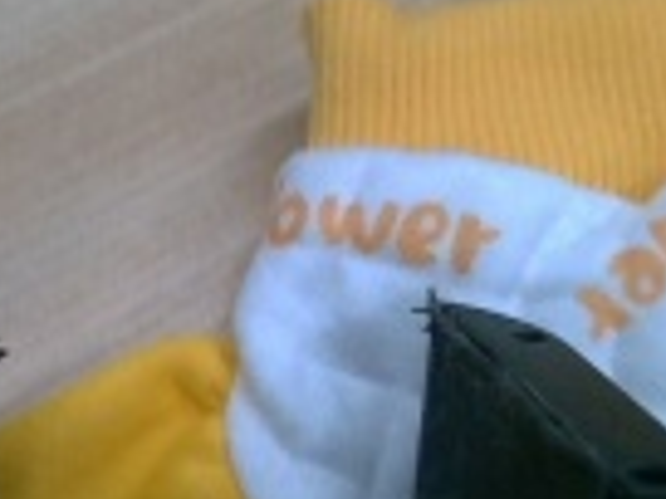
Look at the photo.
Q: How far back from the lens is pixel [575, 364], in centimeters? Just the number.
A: 8.7
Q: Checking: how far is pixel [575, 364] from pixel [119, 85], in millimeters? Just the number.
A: 76
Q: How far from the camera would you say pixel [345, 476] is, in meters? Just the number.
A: 0.095
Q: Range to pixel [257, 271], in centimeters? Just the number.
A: 10.4
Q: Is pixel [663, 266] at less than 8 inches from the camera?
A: Yes
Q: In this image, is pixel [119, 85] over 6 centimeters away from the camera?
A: Yes
